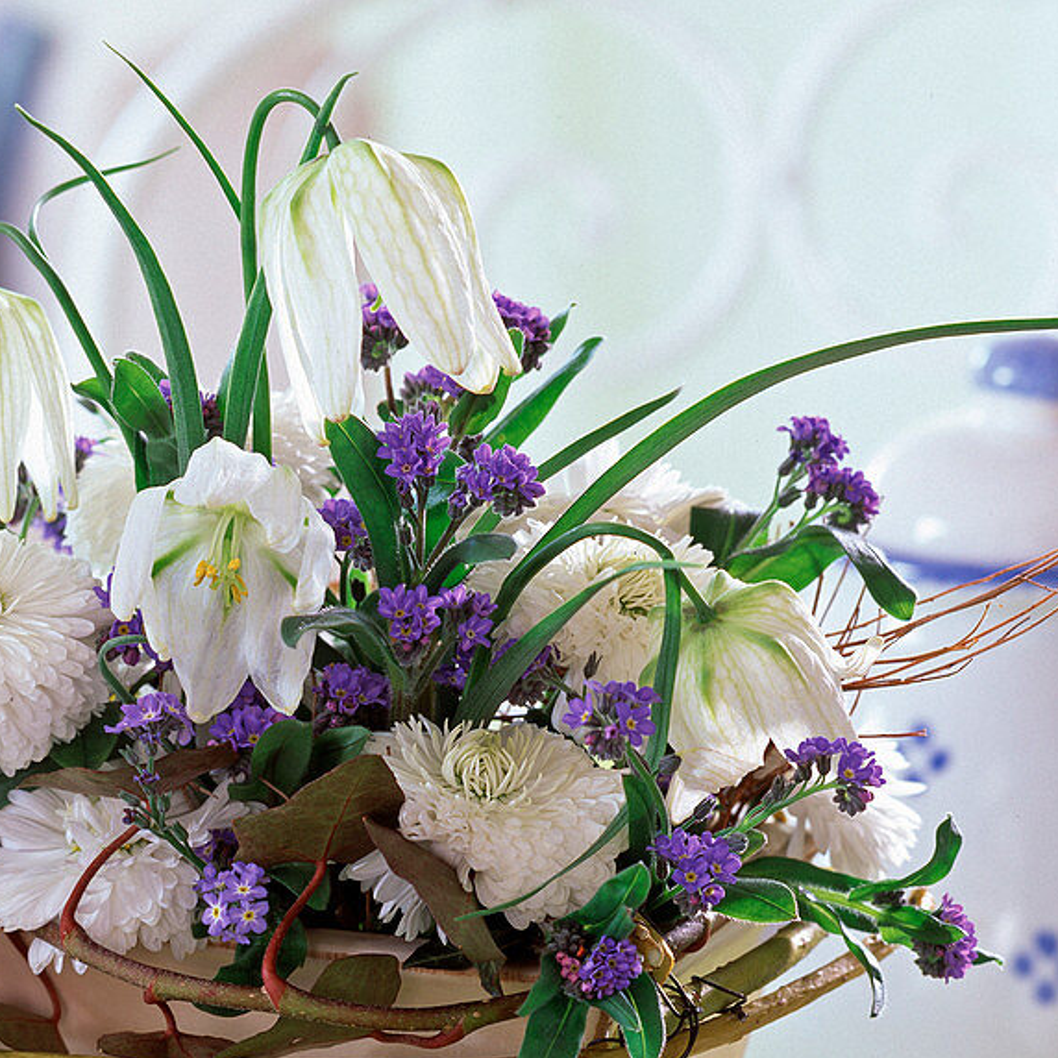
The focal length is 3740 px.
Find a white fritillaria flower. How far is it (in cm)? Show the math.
Location: (391, 256)
Endpoints: (307, 161), (472, 391)
Apparent span = √((472 - 307)² + (391 - 161)²) = 283 px
Actual span ≈ 4.5 cm
Depth = focal length · actual span / apparent span = 3740 · 4.5 / 283 = 59.5 cm
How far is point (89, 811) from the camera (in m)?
0.62
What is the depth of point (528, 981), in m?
0.62
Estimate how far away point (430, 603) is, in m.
0.60
